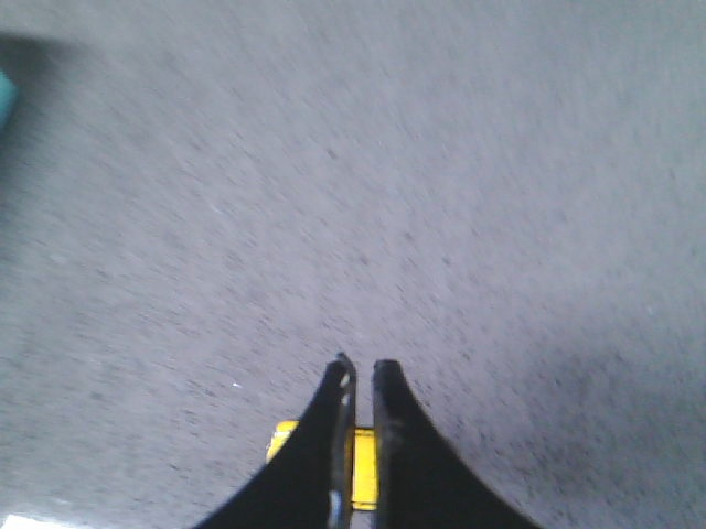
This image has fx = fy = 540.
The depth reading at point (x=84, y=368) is 370 millimeters.
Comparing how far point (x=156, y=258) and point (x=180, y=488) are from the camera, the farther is point (x=156, y=258).
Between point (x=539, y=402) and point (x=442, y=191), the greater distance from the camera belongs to point (x=442, y=191).
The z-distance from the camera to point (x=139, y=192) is 422 millimeters.
